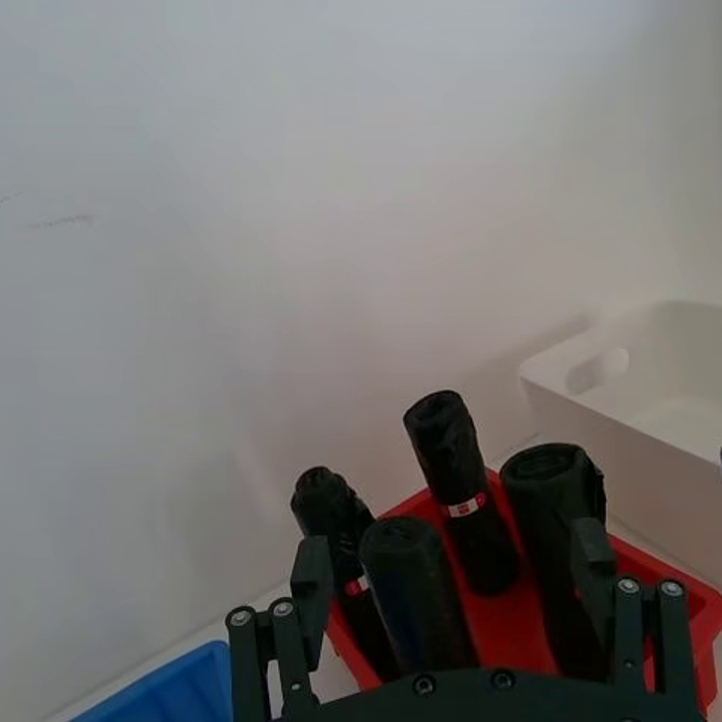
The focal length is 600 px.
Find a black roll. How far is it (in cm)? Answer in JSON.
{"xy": [439, 424], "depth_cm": 39.5}
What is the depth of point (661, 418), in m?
0.607
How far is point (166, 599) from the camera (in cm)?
50.1
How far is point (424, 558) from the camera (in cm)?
27.9
